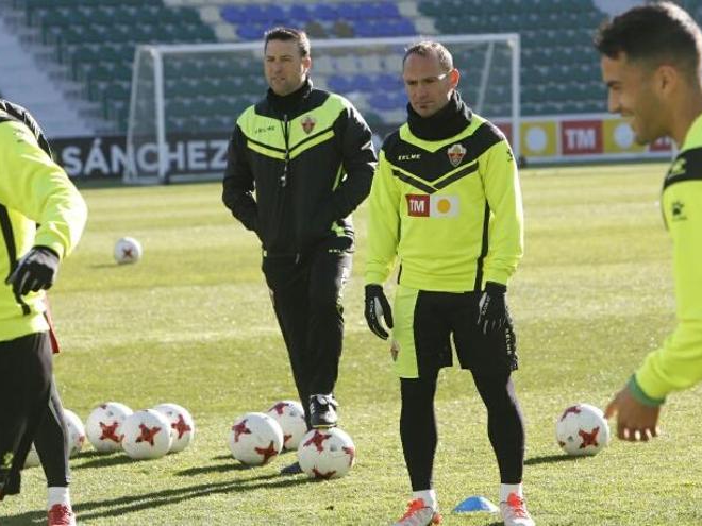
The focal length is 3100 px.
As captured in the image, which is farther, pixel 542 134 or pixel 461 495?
pixel 542 134

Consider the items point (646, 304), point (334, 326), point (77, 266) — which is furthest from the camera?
point (77, 266)

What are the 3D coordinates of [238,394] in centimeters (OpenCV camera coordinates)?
(-76, 90, 2113)

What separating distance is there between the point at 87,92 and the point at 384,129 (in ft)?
36.0

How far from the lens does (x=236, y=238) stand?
44407 mm

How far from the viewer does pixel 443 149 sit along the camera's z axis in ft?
43.9

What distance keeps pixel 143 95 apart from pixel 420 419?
6027 cm

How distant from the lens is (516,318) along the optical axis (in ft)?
90.4

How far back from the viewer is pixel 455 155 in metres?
13.3

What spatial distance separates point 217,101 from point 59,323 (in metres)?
44.4

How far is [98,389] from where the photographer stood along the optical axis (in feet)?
71.2

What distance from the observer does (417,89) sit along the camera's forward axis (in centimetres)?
1315

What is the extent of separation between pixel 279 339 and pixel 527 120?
5232 cm

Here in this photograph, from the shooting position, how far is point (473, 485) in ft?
49.6

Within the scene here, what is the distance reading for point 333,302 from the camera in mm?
16272

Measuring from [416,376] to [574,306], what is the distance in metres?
15.5

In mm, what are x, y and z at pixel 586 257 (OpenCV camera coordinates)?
(2798, -63, 36815)

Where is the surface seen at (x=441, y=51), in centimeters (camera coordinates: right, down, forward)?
(39, -91, 1330)

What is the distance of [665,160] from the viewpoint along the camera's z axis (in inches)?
3091

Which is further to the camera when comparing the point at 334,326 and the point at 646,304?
the point at 646,304

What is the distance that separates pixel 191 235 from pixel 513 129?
30.2 metres

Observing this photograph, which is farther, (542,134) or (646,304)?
(542,134)

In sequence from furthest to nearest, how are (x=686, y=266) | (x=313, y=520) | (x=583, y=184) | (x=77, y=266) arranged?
(x=583, y=184) > (x=77, y=266) > (x=313, y=520) > (x=686, y=266)
